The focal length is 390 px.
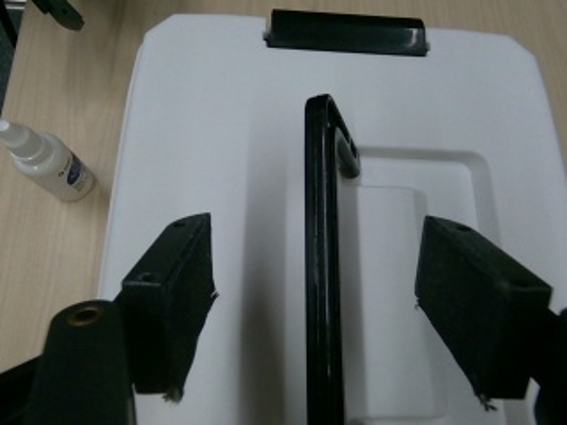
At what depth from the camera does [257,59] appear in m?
0.162

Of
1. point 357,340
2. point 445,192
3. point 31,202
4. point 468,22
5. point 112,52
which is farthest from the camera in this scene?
point 468,22

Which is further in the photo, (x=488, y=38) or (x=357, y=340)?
(x=488, y=38)

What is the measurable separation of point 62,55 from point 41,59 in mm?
17

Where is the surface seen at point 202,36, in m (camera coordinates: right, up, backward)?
(-0.035, 0.076, -0.164)

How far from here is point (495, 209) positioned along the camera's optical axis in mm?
150

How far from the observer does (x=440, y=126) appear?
6.30 inches

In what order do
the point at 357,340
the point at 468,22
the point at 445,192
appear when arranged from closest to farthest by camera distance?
the point at 357,340 → the point at 445,192 → the point at 468,22

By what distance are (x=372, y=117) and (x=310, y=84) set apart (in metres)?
0.029

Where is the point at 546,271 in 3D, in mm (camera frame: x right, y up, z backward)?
(98, -22, -145)

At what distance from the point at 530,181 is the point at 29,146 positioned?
0.841 feet

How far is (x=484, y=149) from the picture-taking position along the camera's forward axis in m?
0.158

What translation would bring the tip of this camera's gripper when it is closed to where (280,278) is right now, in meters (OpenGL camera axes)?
(-0.008, -0.015, -0.021)

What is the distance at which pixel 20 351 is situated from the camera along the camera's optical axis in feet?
0.821

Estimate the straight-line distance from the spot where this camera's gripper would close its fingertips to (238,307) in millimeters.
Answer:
37

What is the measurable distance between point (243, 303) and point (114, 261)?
4.4 cm

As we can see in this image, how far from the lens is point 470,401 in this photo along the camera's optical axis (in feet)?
0.430

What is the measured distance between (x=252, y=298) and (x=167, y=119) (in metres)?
0.077

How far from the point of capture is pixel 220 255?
0.134 m

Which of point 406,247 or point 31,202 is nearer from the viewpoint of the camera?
point 406,247

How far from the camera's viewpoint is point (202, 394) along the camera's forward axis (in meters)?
0.121

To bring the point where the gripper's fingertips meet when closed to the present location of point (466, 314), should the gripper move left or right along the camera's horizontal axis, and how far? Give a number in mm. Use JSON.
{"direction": "right", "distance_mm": 30}

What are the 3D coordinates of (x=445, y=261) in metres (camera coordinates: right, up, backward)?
(0.036, -0.011, -0.086)

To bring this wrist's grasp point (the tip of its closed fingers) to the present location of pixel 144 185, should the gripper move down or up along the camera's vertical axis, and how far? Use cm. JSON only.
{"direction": "up", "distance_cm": 1.9}

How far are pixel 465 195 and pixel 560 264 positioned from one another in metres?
0.042

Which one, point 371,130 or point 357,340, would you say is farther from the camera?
point 371,130

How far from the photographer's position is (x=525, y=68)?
173mm
